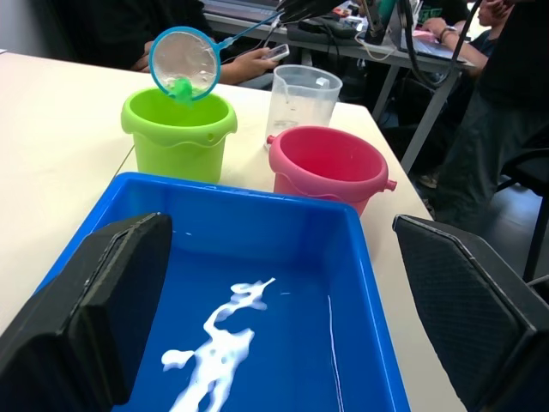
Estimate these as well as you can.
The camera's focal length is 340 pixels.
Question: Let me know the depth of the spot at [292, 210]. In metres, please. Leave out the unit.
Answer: 0.259

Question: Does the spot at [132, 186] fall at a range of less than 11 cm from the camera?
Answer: No.

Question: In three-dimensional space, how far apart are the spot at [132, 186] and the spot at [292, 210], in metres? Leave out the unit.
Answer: 0.121

